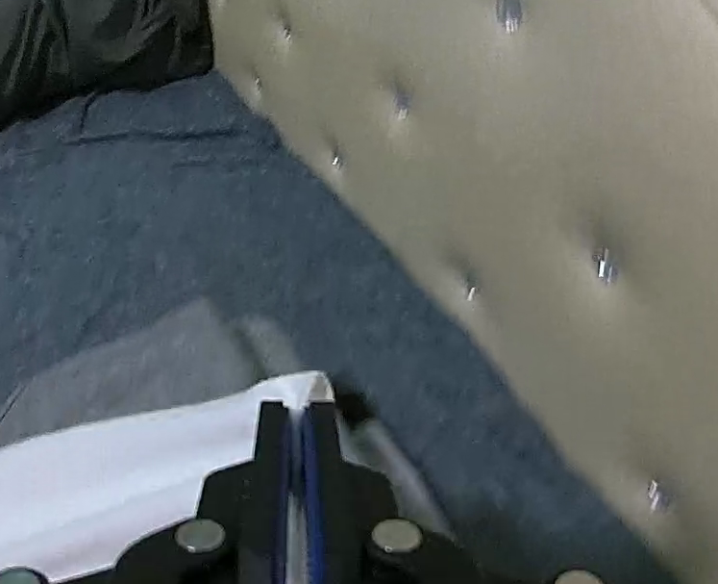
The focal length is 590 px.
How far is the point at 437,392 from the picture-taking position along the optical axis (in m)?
0.390

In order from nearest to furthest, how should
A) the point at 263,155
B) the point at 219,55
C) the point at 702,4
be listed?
1. the point at 702,4
2. the point at 263,155
3. the point at 219,55

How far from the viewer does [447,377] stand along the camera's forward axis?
397 mm

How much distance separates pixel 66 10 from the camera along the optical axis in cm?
61.7

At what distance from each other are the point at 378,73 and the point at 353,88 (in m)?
0.043

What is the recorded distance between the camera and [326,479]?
3.93 inches

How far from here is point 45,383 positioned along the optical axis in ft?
0.942

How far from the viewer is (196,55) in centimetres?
71.8

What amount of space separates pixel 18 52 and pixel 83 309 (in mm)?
419

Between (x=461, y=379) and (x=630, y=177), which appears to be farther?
(x=461, y=379)

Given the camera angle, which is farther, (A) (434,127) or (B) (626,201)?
(A) (434,127)

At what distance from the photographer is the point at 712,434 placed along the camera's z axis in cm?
24.6

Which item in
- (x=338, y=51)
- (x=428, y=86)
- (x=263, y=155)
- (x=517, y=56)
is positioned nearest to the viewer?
(x=517, y=56)

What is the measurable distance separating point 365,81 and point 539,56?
0.605 feet

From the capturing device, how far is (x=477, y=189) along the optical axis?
359mm

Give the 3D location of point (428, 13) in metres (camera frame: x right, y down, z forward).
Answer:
(0.045, -0.168, 0.333)

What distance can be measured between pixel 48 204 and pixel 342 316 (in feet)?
1.207

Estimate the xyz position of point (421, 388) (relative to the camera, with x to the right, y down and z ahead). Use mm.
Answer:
(42, 64, 393)

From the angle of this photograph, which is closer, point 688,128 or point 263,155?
point 688,128

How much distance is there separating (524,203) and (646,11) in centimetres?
13.8

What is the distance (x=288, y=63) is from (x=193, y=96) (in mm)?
212

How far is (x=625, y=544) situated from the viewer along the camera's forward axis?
0.303 m

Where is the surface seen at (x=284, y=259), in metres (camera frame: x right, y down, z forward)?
(-0.061, -0.027, 0.490)
